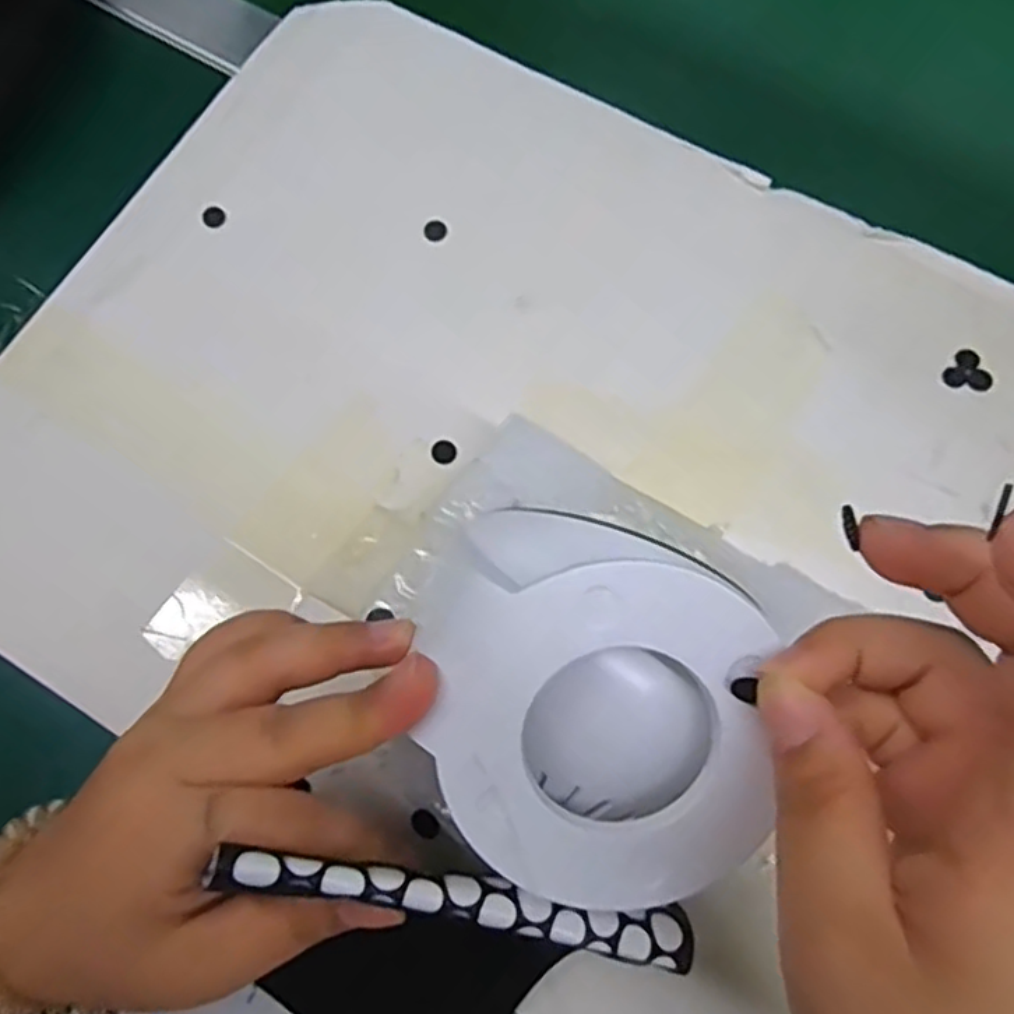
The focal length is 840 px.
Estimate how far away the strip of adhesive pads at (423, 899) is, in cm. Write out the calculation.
Edges: (213, 855), (695, 943)
Physical size: about 11.6 cm
Size in the image = sqrt((695 - 213)^2 + (943 - 855)^2) = 490 px
Distance from the camera = focal length * physical size / size in the image = 840 * 11.6 / 490 = 19.9 cm
